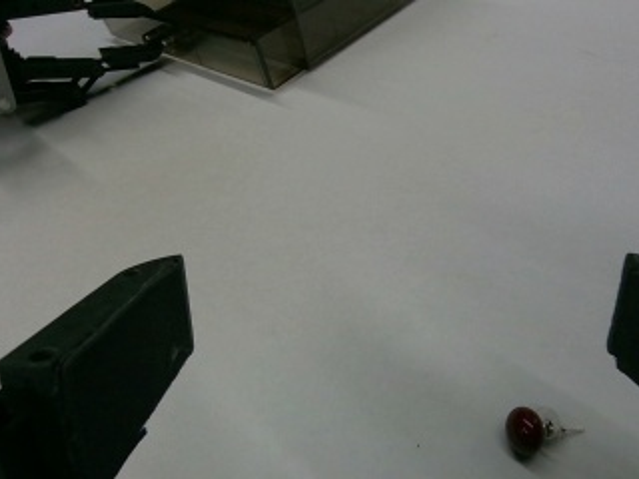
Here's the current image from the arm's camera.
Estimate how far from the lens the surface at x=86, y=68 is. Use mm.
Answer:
311
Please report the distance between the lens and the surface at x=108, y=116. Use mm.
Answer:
302
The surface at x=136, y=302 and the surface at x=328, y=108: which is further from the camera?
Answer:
surface at x=328, y=108
